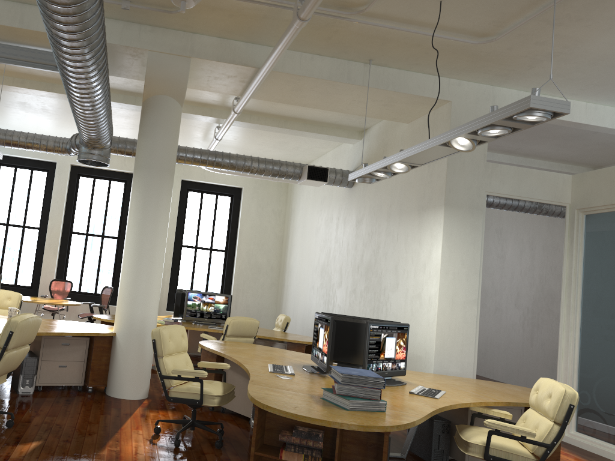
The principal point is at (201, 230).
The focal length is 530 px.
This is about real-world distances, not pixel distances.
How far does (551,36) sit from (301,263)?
7.03 metres

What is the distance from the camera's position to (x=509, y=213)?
12.3 m

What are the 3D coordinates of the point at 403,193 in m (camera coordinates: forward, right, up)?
(7.79, 2.97, 0.54)

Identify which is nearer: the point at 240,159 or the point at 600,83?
the point at 600,83

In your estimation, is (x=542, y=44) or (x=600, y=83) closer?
(x=542, y=44)

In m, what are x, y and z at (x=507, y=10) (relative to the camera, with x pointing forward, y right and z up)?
(5.22, 3.00, 2.16)

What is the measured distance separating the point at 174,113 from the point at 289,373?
3524 millimetres

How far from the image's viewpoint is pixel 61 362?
629 centimetres

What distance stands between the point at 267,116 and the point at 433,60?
3.27 m

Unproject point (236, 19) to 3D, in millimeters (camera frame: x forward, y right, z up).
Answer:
(5995, 397, 2376)

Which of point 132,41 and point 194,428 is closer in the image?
point 194,428

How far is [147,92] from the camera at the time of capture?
659 centimetres

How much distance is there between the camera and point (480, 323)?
12777mm

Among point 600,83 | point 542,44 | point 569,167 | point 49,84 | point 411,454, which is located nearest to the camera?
point 411,454

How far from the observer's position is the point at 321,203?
1113 cm

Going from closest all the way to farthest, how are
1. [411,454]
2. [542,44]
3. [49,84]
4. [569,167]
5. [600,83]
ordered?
[411,454], [542,44], [600,83], [49,84], [569,167]

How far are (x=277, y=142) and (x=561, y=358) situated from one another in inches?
240

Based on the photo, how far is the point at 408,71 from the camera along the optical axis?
6.82m

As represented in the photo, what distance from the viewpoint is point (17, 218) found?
18360mm

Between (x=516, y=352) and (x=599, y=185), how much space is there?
20.2 feet

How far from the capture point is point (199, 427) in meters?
4.96

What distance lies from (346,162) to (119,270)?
608 cm

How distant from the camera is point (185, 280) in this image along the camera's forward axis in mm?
21009
